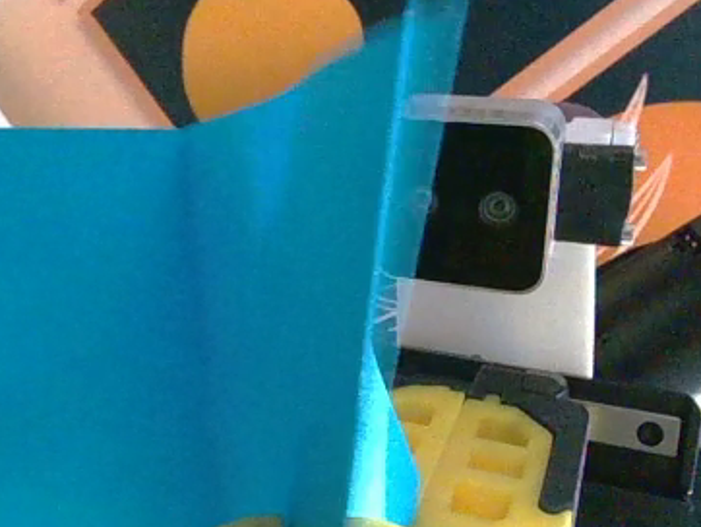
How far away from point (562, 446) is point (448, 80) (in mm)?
584

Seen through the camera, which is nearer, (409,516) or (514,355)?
(409,516)

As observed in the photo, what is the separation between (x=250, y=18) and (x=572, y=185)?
607 millimetres

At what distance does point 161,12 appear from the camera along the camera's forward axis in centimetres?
73.8

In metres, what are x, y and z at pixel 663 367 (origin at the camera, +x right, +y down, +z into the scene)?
(0.097, 0.032, 0.244)

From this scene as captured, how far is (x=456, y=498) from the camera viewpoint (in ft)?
0.459

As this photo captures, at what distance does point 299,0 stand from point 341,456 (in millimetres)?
691

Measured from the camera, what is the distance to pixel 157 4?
0.737 meters

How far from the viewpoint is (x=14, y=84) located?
30.10 inches

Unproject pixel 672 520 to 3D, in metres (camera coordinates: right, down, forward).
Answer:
(0.074, 0.059, 0.180)

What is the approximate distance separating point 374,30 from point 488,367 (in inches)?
22.37

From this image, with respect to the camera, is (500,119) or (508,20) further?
(508,20)

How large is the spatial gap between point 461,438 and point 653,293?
124mm

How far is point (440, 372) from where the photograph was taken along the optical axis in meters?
0.189

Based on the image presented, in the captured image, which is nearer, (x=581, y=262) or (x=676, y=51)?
(x=581, y=262)

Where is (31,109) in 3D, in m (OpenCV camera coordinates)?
(-0.326, -0.157, 0.763)

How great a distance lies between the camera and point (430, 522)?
13.3 cm

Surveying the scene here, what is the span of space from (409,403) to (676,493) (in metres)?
0.072

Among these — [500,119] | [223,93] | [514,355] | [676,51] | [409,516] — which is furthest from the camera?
[223,93]

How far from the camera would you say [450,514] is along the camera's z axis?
13.5 cm

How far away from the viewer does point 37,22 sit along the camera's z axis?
2.481 feet

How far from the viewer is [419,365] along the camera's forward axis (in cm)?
19.2

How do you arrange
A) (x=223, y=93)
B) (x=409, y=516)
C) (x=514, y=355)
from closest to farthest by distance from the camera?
(x=409, y=516)
(x=514, y=355)
(x=223, y=93)
